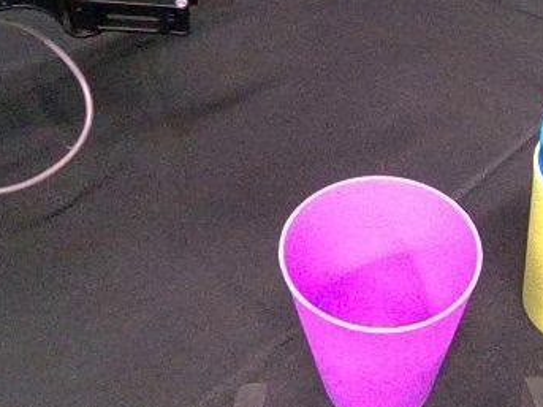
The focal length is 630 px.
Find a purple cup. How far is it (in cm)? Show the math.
Pixel: (379, 252)
Edges: (353, 180), (430, 389)
Apparent size = sqrt((430 - 353)**2 + (389 - 180)**2) = 223 px
Real size ~ 8.0 cm
Distance from the camera = focal length * real size / apparent size = 630 * 8.0 / 223 = 22.6 cm
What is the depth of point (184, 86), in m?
0.40
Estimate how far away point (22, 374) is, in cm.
25.6
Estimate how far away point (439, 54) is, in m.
0.42
